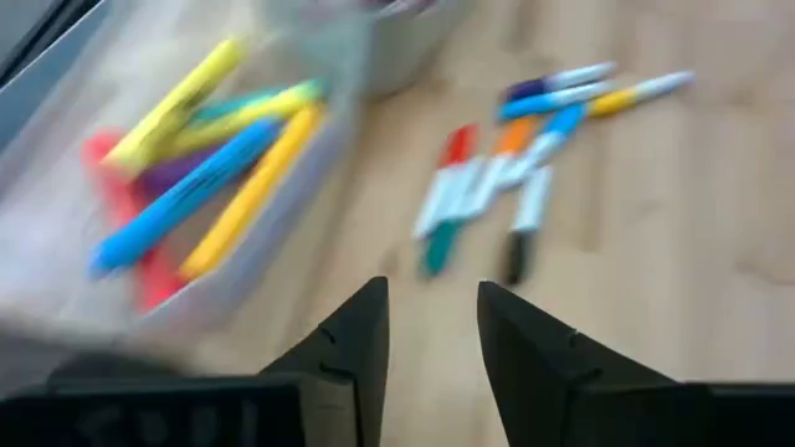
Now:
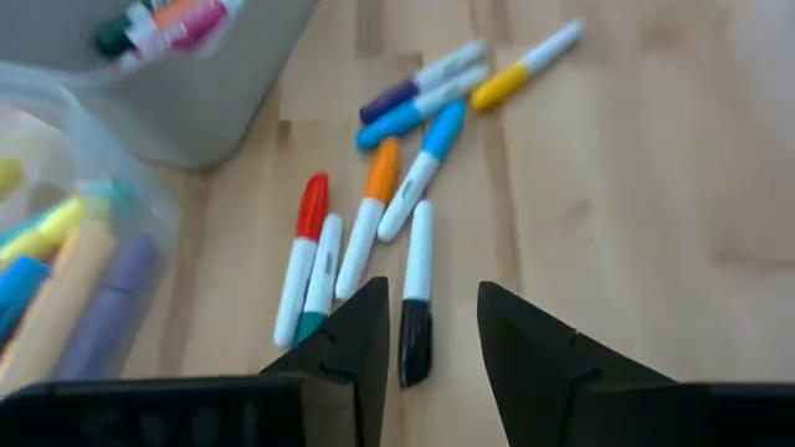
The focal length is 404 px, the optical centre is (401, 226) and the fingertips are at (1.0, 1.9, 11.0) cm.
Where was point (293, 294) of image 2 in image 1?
[437, 204]
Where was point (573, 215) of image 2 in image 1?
[645, 207]
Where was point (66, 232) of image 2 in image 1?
[294, 109]
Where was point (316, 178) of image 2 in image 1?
[467, 126]
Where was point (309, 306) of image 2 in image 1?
[451, 212]
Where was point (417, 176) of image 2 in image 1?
[542, 148]
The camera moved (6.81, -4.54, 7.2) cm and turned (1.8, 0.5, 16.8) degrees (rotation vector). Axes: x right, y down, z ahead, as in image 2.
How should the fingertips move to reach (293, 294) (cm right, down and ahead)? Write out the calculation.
In image 1: (437, 204)
Lens distortion: small
Corrected for the turn = (437, 204) rotated by (-1.8, -0.5, -16.8) degrees = (427, 208)
Parallax in x = 427 - 293 = 134 px
Pixels from centre = 427 - 401 = 26 px
Depth = (focal length * move right - pixels from centre * move ahead) / parallax = (404 * 6.81 - 26 * 7.2) / 134 = (2751.24 - 187.2) / 134 = 2564.04 / 134 = 19.1 cm
Right of the camera = (x - centre x) * depth / focal length = (293 - 401) * 19.1 / 404 = -5.1 cm
Down from the camera = (y - centre y) * depth / focal length = (294 - 226) * 19.1 / 404 = 3.2 cm
Offset = (right, down, depth) - fingertips = (-5.1, 3.2, 19.1) - (1.0, 1.9, 11.0) = (-6.1, 1.3, 8.1) cm
Between the fingers? no
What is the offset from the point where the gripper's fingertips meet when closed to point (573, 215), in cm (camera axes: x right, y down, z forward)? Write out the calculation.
In image 1: (645, 207)
Lens distortion: small
Corrected for the turn = (645, 207) rotated by (-1.8, -0.5, -16.8) degrees = (625, 151)
Parallax in y = 151 - 215 = -64 px
Pixels from centre = 151 - 226 = -75 px
Depth = (focal length * move down - pixels from centre * move ahead) / parallax = (404 * (-4.54) - (-75) * 7.2) / (-64) = (-1834.16 - (-540)) / (-64) = -1294.16 / (-64) = 20.2 cm
Right of the camera = (x - centre x) * depth / focal length = (573 - 401) * 20.2 / 404 = 8.6 cm
Down from the camera = (y - centre y) * depth / focal length = (215 - 226) * 20.2 / 404 = -0.5 cm
Offset = (right, down, depth) - fingertips = (8.6, -0.5, 20.2) - (1.0, 1.9, 11.0) = (7.6, -2.4, 9.2) cm
Between the fingers? no
